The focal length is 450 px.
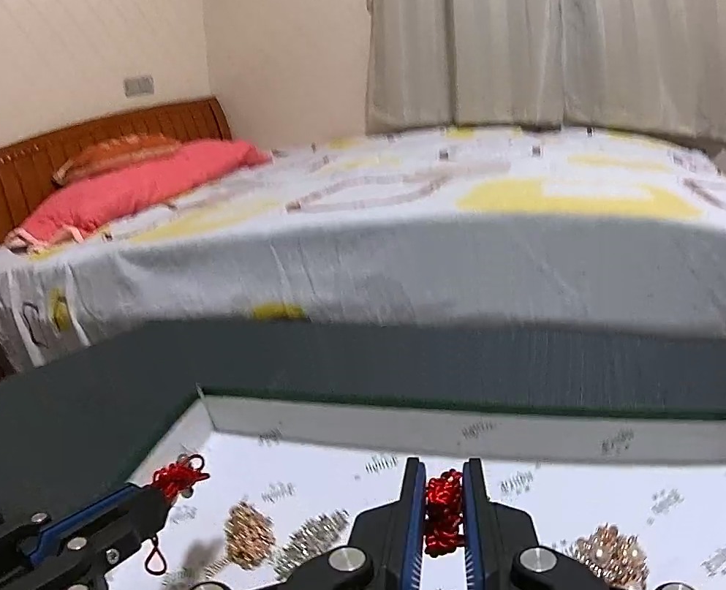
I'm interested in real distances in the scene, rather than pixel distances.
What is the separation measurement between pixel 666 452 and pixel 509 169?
0.560m

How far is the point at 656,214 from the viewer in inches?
13.52

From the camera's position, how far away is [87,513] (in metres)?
0.124

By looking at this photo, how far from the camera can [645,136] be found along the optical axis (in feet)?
4.448

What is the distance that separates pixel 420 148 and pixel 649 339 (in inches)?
37.63

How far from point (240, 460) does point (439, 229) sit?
278mm

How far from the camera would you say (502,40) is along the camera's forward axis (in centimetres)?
143.1

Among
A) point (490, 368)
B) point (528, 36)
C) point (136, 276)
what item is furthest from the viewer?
point (528, 36)

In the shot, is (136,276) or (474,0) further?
(474,0)

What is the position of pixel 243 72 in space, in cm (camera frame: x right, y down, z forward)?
(-61.8, -109.9, 197.3)

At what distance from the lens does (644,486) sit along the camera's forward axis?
171 mm

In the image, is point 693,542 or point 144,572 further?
point 144,572

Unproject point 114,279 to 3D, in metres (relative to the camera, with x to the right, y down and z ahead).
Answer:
(-0.402, -0.038, 0.646)

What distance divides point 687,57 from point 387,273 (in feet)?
5.158

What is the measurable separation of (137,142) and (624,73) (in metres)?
1.668

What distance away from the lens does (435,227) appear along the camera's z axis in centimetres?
42.6

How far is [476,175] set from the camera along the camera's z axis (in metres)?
0.643

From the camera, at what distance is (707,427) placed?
165 millimetres

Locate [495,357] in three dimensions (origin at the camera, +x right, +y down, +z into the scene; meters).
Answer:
(0.103, 0.048, 0.339)

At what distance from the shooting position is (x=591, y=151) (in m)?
0.869

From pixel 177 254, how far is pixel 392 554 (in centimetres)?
58.3

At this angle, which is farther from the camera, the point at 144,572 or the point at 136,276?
the point at 136,276

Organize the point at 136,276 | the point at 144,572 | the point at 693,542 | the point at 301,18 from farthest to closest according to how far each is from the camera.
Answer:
the point at 301,18
the point at 136,276
the point at 144,572
the point at 693,542
